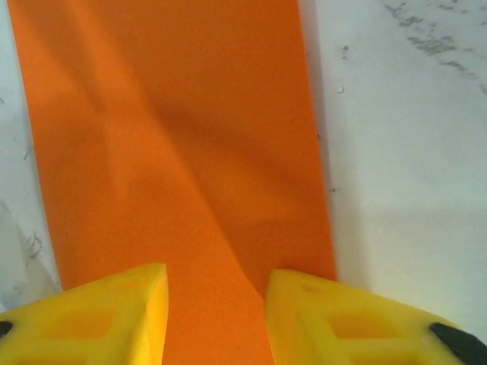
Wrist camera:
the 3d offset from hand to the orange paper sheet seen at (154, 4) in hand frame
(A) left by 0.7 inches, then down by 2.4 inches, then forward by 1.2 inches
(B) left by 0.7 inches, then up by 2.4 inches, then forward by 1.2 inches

B

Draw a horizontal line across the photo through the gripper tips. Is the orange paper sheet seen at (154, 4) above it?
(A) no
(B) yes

B

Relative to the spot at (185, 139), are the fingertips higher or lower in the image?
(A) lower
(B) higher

A

